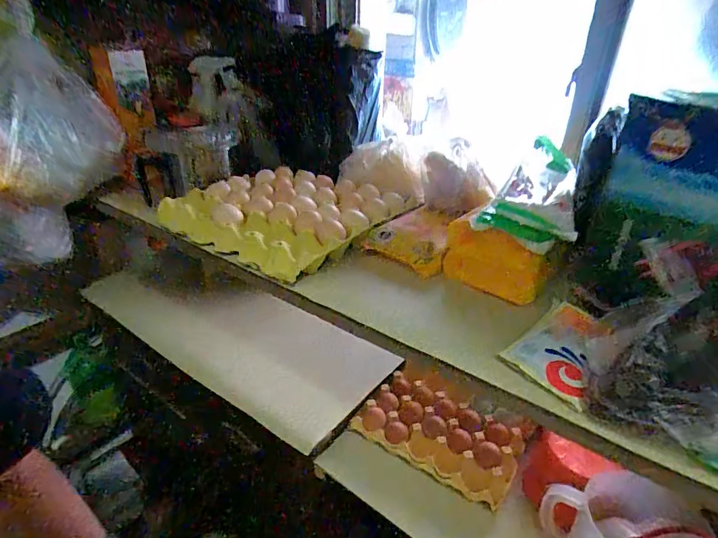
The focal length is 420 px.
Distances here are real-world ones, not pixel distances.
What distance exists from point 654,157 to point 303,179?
51.3cm

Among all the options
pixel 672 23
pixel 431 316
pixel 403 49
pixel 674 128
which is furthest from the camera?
pixel 403 49

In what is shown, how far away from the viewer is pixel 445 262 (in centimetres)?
52.3

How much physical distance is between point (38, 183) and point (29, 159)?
0.037 metres

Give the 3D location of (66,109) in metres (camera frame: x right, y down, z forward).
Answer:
(-0.447, -0.244, 0.644)

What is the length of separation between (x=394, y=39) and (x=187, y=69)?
818 millimetres

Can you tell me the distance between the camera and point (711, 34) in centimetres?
67.7

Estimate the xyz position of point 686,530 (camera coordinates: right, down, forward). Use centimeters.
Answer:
(41.9, 33.5, 53.9)

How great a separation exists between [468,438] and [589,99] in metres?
0.598

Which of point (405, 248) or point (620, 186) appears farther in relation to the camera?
point (405, 248)

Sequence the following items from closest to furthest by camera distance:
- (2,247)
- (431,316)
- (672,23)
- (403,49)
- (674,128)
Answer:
(674,128) → (431,316) → (672,23) → (2,247) → (403,49)

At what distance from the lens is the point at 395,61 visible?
1492 mm

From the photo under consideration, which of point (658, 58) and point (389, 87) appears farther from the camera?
point (389, 87)

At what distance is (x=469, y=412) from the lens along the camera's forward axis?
76.7 centimetres

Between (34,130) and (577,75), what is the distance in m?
0.844

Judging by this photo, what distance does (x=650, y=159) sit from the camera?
16.13 inches

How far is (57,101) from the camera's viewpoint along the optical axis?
63.5 centimetres

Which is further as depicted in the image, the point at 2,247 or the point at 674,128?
the point at 2,247

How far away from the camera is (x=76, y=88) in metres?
0.651

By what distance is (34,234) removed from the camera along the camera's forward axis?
0.762m

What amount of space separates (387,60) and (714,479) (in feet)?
4.877

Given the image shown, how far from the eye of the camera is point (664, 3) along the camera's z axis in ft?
2.033

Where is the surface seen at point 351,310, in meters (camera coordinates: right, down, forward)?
(-0.009, 0.052, 0.526)
